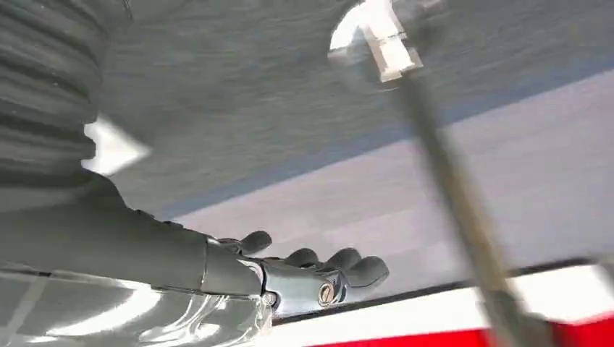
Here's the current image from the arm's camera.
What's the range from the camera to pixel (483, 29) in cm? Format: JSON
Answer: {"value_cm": 88.3}
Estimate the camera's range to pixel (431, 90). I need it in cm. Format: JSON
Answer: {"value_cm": 101.9}
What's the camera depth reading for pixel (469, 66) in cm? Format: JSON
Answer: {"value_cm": 97.0}
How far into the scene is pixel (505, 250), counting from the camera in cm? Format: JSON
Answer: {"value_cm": 205.0}
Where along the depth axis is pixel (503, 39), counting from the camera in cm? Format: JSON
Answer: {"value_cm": 91.4}
